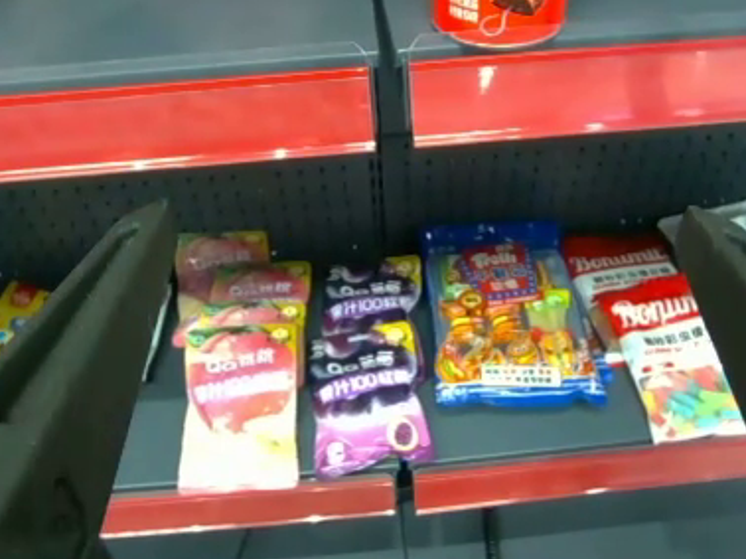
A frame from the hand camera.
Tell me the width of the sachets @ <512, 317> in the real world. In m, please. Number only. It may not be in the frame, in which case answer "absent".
0.154
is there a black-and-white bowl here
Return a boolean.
false
